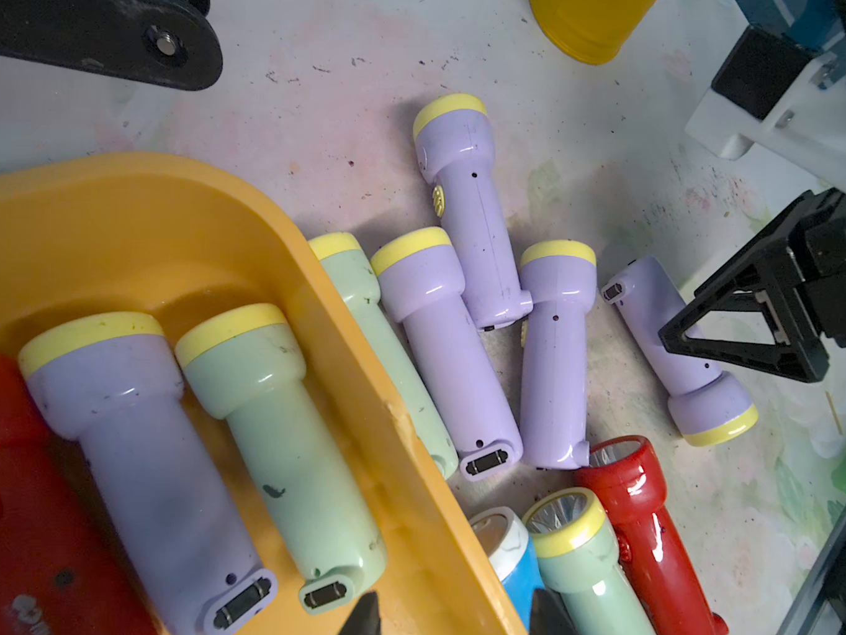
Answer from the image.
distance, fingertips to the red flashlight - 18 cm
